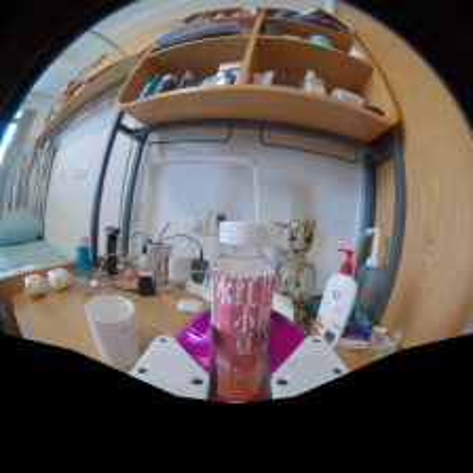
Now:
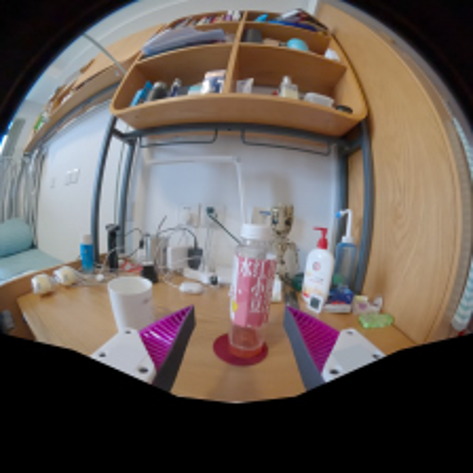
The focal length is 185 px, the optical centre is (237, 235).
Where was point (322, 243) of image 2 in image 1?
[345, 268]
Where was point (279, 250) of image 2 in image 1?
[295, 270]
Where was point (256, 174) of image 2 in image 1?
[275, 180]
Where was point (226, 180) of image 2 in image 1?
[241, 185]
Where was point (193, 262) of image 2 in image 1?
[197, 276]
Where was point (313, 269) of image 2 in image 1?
[332, 297]
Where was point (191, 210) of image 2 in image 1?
[200, 216]
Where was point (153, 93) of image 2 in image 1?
[162, 86]
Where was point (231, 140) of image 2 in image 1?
[248, 140]
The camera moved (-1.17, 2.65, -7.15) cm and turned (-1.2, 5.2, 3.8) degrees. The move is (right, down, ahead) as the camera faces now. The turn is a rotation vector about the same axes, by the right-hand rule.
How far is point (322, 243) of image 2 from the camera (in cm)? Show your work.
In image 1: (345, 268)
Lens distortion: too large to triangulate
Depth by eye ≈ 41.7 cm
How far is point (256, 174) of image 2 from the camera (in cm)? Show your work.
In image 1: (275, 180)
Lens distortion: small
Without the rotation = (275, 180) rotated by (1.2, -5.2, -3.8) degrees = (254, 175)
Shift in x = 254 − 256 = -2 px, too small to triangulate
Depth by eye ≈ 62.1 cm
